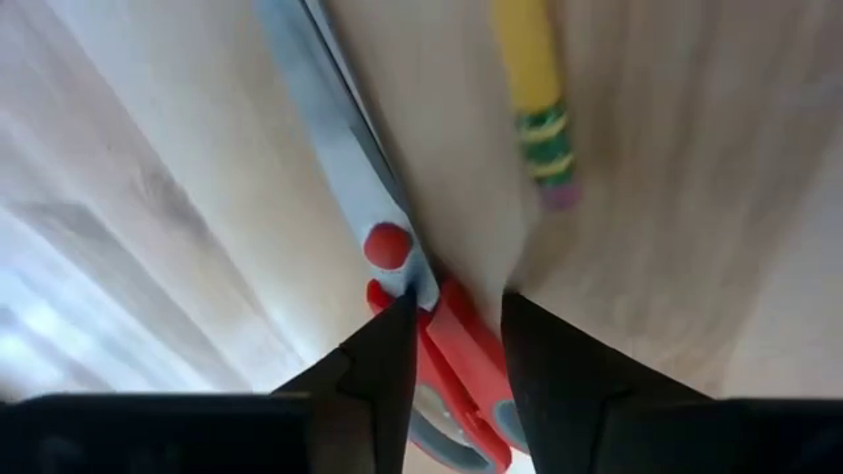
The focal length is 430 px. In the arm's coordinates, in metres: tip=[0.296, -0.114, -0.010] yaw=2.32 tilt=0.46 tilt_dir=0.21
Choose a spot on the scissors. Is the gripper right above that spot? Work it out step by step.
Scissors: at (395, 283)
Where the gripper would land: (464, 315)
Gap right in the image ~ -0.018 m
Gap up in the image ~ 0.007 m
Image right, in the arm's axes = (cos(yaw), sin(yaw)) = (cos(2.32), sin(2.32)) = (-0.681, 0.732)
Image up, in the arm's axes = (-sin(yaw), cos(yaw)) = (-0.732, -0.681)
Move = gap right * image right + gap up * image up = -0.018 * (-0.681, 0.732) + 0.007 * (-0.732, -0.681) = (0.007, -0.018) m
Goal = tip + move = (0.296, -0.114) + (0.007, -0.018) = (0.303, -0.132) m
Distance to move = sqrt(0.007**2 + (-0.018)**2) = 0.019 m
Lined up (within 0.02 m)? 0.019 < 0.02, so yes
